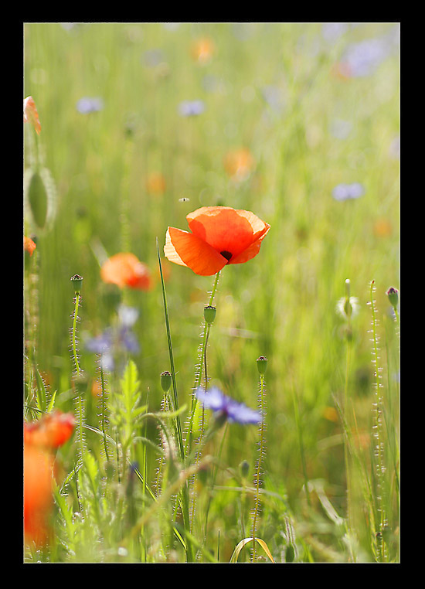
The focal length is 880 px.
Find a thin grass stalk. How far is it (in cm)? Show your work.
Location: (378, 436)
Endpoints: (373, 280), (382, 561)
Apparent size = sqrt((382 - 373)^2 + (561 - 280)^2) = 281 px
Physical size: about 18.4 cm
Distance from the camera = focal length * physical size / apparent size = 880 * 18.4 / 281 = 57.6 cm
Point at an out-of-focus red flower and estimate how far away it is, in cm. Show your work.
Location: (41, 471)
Endpoints: (32, 539), (53, 411)
Apparent size = sqrt((53 - 32)^2 + (539 - 411)^2) = 130 px
Physical size: about 7.6 cm
Distance from the camera = focal length * physical size / apparent size = 880 * 7.6 / 130 = 51.4 cm
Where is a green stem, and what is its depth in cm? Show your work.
Location: (177, 418)
Endpoints: (156, 240), (191, 560)
Apparent size = sqrt((191 - 156)^2 + (560 - 240)^2) = 322 px
Physical size: about 18.6 cm
Distance from the camera = focal length * physical size / apparent size = 880 * 18.6 / 322 = 50.8 cm
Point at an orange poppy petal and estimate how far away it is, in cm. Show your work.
Location: (226, 228)
Endpoints: (187, 219), (264, 233)
Apparent size = sqrt((264 - 187)^2 + (233 - 219)^2) = 78 px
Physical size: about 4.6 cm
Distance from the camera = focal length * physical size / apparent size = 880 * 4.6 / 78 = 51.9 cm
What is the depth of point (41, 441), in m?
0.50
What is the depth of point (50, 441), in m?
0.50
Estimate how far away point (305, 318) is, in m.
0.85
